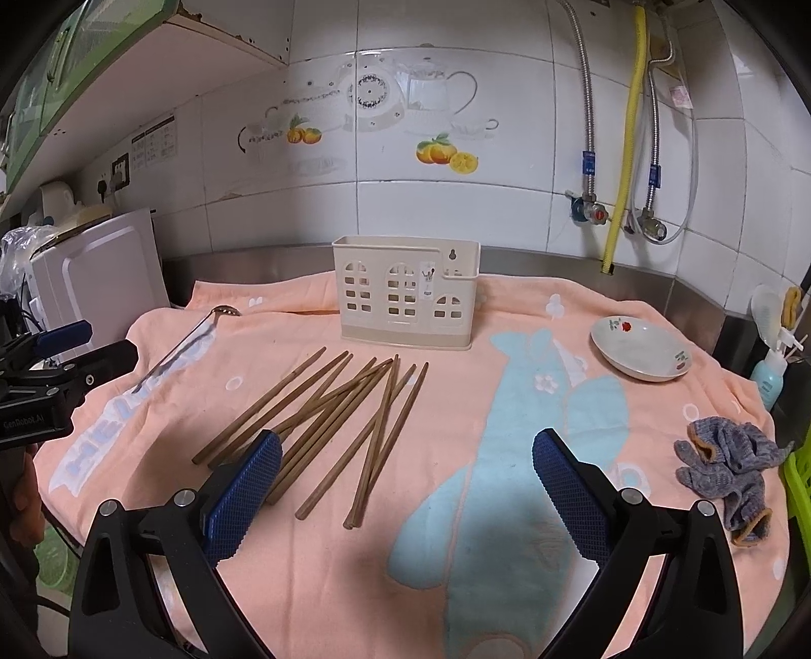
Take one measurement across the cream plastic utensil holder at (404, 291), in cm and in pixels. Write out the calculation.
Actual size ≈ 18.8 cm
Edges: (337, 287), (474, 295)
Size in the image = √((474 − 337)² + (295 − 287)²) = 137 px
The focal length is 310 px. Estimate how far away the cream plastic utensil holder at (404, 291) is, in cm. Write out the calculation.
Depth = focal length × actual size / size in the image = 310 × 18.8 / 137 = 42.5 cm
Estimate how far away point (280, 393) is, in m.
0.351
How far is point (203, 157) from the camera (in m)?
0.445
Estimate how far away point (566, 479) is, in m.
0.079
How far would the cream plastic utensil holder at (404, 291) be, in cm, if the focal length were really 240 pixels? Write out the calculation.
Depth = focal length × actual size / size in the image = 240 × 18.8 / 137 = 32.9 cm
